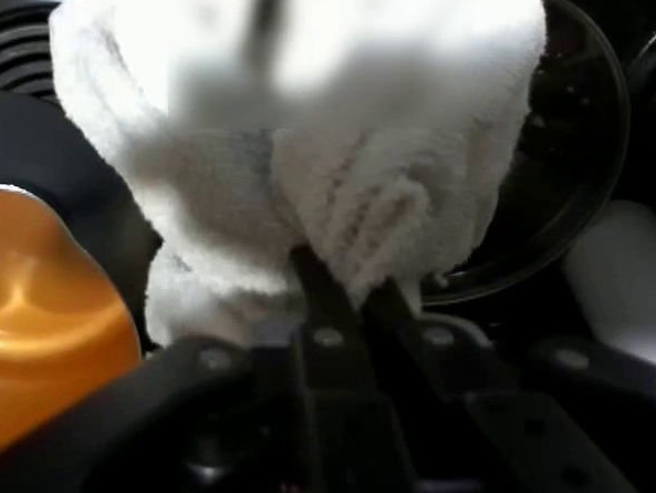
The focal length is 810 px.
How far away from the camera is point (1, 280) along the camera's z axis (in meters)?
0.560

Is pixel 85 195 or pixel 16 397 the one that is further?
pixel 16 397

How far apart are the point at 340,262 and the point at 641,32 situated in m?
0.433

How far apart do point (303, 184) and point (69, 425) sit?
0.232 ft

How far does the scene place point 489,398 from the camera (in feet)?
0.359

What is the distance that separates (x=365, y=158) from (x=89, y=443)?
7.7 cm

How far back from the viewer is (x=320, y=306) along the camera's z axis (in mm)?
141

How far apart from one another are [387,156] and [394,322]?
0.032 metres

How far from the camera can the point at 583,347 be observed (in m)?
0.131

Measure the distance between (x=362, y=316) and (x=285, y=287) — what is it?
2.3cm

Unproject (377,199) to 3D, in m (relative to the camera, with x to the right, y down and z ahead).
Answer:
(0.009, -0.009, 0.151)

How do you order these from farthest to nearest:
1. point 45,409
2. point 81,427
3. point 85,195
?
point 45,409 → point 85,195 → point 81,427

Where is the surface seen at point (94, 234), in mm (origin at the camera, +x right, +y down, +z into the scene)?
(-121, -6, 408)

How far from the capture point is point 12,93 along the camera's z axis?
18.34 inches

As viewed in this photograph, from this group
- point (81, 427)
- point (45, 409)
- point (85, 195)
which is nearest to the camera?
point (81, 427)

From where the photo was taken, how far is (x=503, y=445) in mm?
100

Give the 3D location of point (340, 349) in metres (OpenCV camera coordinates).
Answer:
(0.001, 0.016, 0.126)

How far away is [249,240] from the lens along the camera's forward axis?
16.3 cm

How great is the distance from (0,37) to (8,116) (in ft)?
0.215

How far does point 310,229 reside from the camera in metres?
0.157

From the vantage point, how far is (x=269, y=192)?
16.2 cm

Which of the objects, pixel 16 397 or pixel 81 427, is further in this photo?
pixel 16 397
